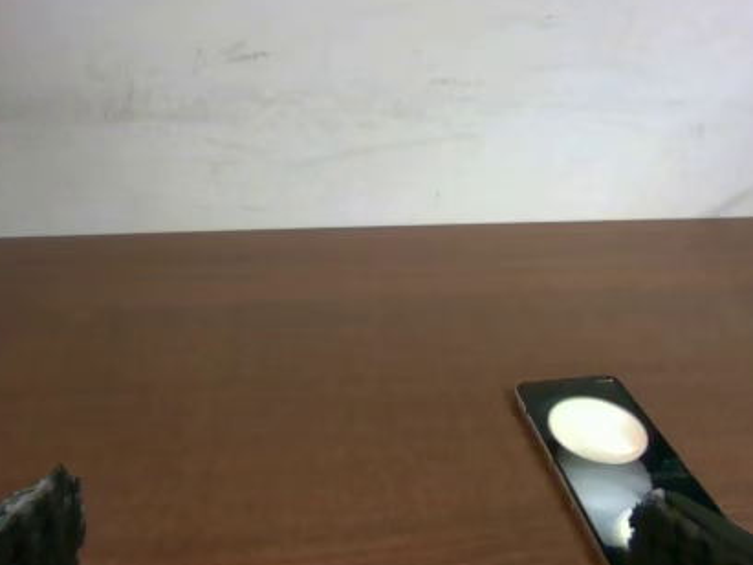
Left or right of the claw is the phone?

right

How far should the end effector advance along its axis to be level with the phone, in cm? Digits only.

18.6

